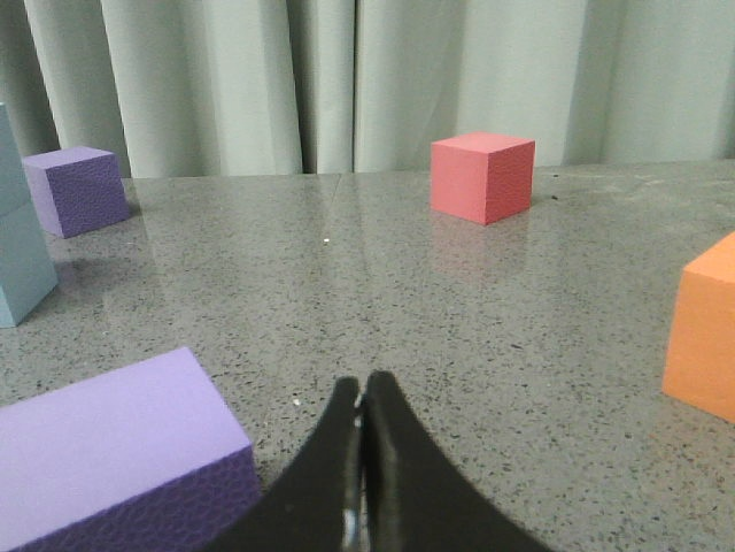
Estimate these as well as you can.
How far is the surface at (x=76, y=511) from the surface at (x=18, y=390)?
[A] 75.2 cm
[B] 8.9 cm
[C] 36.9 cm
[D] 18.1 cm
D
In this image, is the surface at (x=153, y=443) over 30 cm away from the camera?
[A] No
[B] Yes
A
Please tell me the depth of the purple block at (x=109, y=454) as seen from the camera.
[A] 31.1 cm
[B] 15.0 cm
B
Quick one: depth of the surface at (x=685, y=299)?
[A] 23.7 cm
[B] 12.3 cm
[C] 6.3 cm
A
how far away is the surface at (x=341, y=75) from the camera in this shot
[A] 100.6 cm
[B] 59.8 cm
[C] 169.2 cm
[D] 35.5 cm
B
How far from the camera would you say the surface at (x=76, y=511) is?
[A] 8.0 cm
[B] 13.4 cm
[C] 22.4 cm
B
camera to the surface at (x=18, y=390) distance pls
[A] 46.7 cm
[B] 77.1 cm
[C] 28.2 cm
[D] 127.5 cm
C
